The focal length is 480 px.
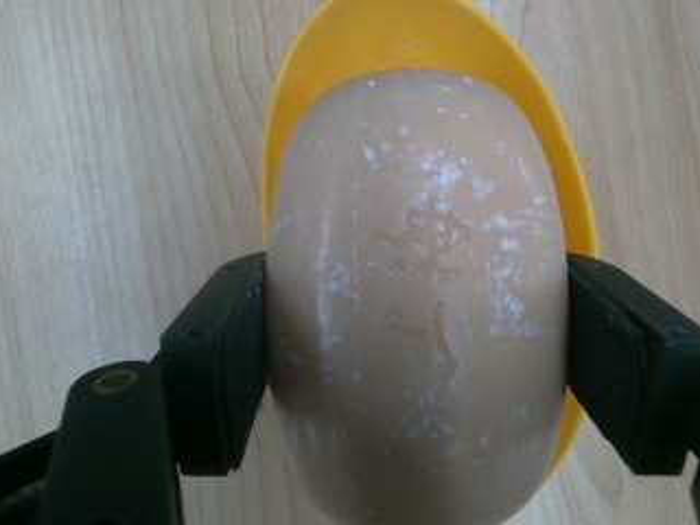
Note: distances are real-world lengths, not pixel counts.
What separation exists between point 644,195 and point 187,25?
0.572 ft

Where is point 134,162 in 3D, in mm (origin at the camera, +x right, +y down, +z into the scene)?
(-76, -35, 172)

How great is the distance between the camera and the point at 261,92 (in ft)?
0.56

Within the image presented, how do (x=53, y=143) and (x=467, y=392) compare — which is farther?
(x=53, y=143)

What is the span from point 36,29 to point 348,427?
7.28 inches

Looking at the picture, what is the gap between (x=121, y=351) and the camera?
0.17m

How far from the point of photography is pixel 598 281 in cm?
8.1

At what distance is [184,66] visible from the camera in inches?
6.76

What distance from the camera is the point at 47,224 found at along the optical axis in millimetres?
173

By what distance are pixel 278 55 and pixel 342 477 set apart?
145mm

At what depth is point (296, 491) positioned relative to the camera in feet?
0.55

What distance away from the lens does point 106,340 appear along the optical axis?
0.17m

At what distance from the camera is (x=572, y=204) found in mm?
166

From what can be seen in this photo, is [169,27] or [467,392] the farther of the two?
[169,27]

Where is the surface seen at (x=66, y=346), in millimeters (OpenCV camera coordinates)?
(-99, 30, 171)

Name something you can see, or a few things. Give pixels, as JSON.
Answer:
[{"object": "small round orange-yellow plastic bowl", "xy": [427, 36]}]

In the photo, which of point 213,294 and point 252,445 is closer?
point 213,294

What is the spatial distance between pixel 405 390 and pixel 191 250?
11.7 cm
